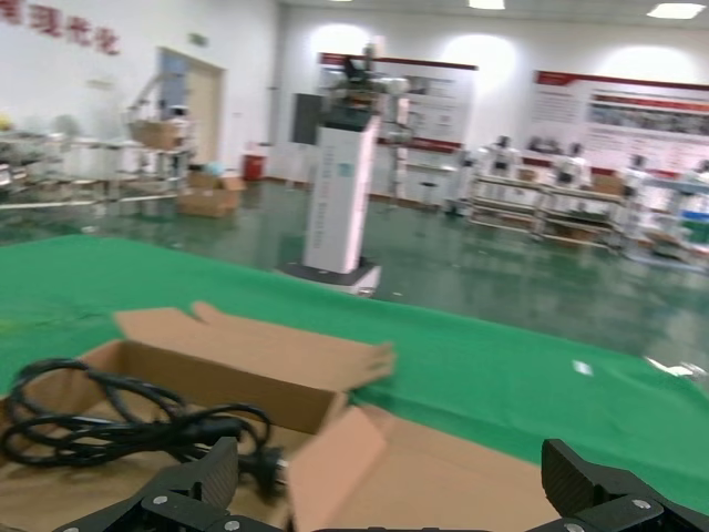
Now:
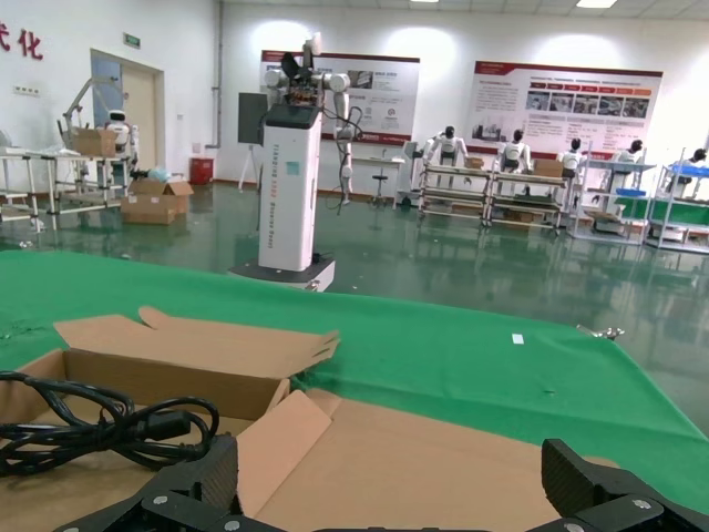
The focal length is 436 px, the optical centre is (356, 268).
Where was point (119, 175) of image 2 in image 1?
[177, 167]
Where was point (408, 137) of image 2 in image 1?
[460, 146]
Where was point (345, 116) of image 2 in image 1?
[400, 121]
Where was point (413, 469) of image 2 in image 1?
[475, 506]
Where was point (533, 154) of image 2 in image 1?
[591, 169]
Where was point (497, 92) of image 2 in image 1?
[557, 103]
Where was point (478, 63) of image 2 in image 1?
[538, 73]
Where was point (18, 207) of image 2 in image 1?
[82, 193]
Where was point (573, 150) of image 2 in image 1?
[635, 167]
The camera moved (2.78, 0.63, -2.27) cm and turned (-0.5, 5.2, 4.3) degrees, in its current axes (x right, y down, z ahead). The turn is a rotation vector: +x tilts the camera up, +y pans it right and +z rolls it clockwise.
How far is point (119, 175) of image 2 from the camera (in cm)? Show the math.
In image 1: (177, 167)
Lens distortion: small
With the camera's turn undone = (177, 167) rotated by (0.5, -5.2, -4.3) degrees = (121, 174)
Shift in x = 121 - 119 = 2 px, too small to triangulate
Depth by eye ≈ 519.9 cm
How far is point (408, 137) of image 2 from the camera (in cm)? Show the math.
In image 1: (460, 146)
Lens distortion: small
With the camera's turn undone = (460, 146) rotated by (0.5, -5.2, -4.3) degrees = (410, 138)
Shift in x = 410 - 408 = 2 px, too small to triangulate
Depth by eye ≈ 663.9 cm
